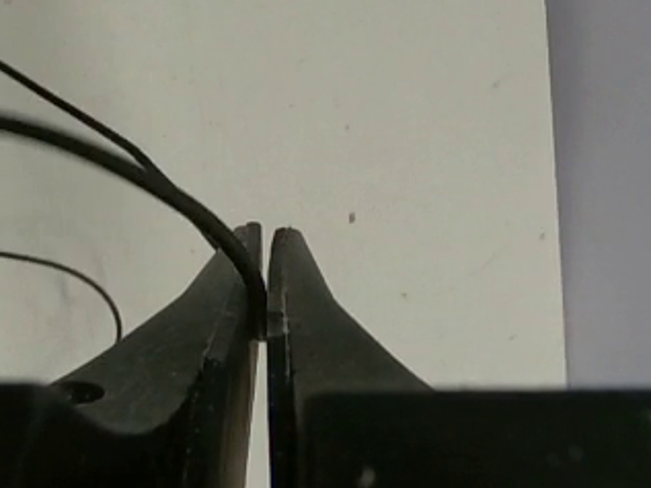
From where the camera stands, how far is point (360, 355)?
0.09m

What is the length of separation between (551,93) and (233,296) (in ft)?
1.84

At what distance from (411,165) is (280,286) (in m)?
0.42

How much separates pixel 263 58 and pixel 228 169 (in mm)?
64

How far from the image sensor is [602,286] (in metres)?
0.64

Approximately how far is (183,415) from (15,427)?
36mm

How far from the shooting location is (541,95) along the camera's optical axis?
1.986 ft

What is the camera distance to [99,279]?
1.278ft

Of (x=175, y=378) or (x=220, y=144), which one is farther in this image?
(x=220, y=144)

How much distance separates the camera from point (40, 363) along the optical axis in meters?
0.38

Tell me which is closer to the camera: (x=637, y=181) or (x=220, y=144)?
(x=220, y=144)

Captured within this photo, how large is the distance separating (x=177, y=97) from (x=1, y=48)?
3.61 inches

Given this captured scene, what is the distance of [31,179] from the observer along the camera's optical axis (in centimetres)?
35.9

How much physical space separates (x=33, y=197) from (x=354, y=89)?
0.671ft

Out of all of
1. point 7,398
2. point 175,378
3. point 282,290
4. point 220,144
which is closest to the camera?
point 7,398

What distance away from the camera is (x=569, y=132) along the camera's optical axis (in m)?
0.62

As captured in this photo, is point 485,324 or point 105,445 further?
point 485,324

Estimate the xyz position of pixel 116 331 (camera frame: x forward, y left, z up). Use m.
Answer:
(0.400, 0.103, -0.042)

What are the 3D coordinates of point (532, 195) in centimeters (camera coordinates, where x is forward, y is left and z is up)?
(61.5, -15.7, 3.7)

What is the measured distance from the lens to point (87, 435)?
4.1 cm

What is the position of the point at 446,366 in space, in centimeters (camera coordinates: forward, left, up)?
(57.5, -8.4, -8.4)

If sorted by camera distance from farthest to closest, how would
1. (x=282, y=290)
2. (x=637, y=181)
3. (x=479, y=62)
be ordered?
1. (x=637, y=181)
2. (x=479, y=62)
3. (x=282, y=290)

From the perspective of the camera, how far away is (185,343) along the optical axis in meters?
0.09
